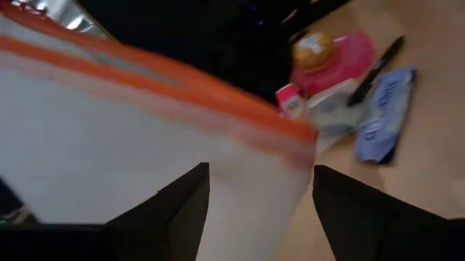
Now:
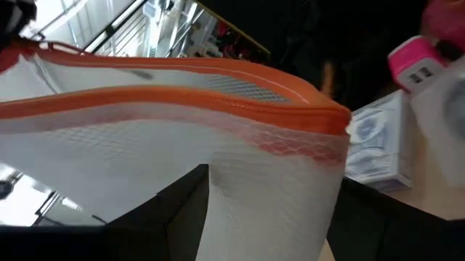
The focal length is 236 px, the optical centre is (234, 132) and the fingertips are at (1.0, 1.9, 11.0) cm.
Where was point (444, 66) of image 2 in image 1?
[302, 102]
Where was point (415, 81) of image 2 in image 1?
[290, 108]
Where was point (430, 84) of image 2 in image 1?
[296, 111]
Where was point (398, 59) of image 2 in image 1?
[281, 95]
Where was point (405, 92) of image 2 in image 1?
[285, 114]
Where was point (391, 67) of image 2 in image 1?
[278, 99]
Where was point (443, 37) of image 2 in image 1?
[301, 87]
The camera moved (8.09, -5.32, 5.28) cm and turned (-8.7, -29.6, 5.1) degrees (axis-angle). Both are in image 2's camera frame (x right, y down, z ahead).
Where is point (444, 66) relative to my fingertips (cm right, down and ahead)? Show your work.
In image 1: (302, 102)
Lens distortion: small
With the camera's turn undone = (302, 102) rotated by (8.7, 29.6, -5.1) degrees = (476, 29)
Parallax in y = 29 - 66 = -37 px
Pixels from centre = 29 - 132 = -103 px
Depth = (focal length * move down - pixels from centre * move ahead) / parallax = (236 * (-5.32) - (-103) * 5.28) / (-37) = (-1255.52 - (-543.84)) / (-37) = -711.68 / (-37) = 19.2 cm
Right of the camera: about 17.3 cm
Down from the camera: about -5.4 cm
From the fingertips = (right, down, depth) - fingertips = (17.3, -5.4, 19.2) - (1.0, 1.9, 11.0) = (16.3, -7.3, 8.2) cm
Between the fingers? no
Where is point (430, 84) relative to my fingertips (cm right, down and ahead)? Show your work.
In image 1: (296, 111)
Lens distortion: small
With the camera's turn undone = (296, 111) rotated by (8.7, 29.6, -5.1) degrees = (465, 44)
Parallax in y = 44 - 84 = -40 px
Pixels from centre = 44 - 132 = -88 px
Depth = (focal length * move down - pixels from centre * move ahead) / parallax = (236 * (-5.32) - (-88) * 5.28) / (-40) = (-1255.52 - (-464.64)) / (-40) = -790.88 / (-40) = 19.8 cm
Right of the camera: about 16.7 cm
Down from the camera: about -4.1 cm
From the fingertips = (right, down, depth) - fingertips = (16.7, -4.1, 19.8) - (1.0, 1.9, 11.0) = (15.7, -6.0, 8.8) cm
Between the fingers? no
